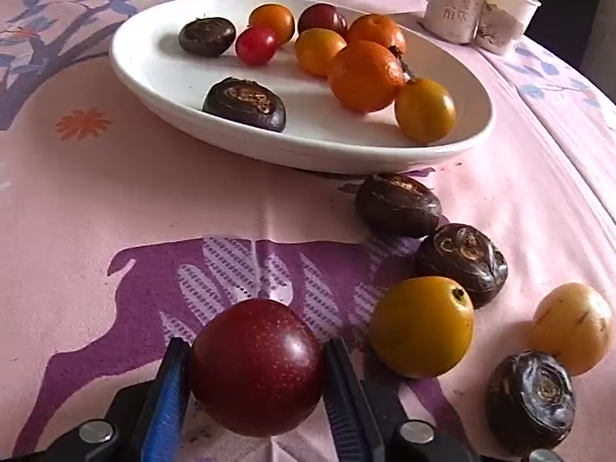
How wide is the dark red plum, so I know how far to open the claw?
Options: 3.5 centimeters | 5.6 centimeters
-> 3.5 centimeters
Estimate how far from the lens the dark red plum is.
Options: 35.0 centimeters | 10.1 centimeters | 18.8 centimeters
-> 10.1 centimeters
